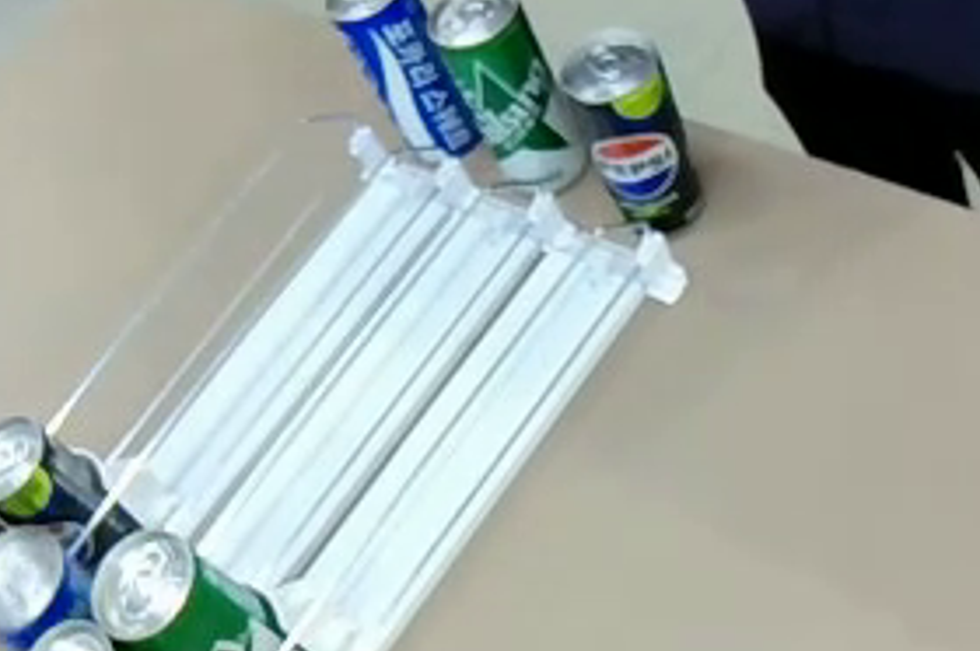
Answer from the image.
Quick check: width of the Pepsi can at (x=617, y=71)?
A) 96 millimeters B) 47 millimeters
B)
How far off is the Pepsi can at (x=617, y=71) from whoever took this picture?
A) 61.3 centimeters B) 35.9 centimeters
A)
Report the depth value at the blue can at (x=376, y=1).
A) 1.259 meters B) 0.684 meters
B)
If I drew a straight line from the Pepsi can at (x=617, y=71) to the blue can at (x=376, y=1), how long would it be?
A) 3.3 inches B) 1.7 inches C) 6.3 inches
C)
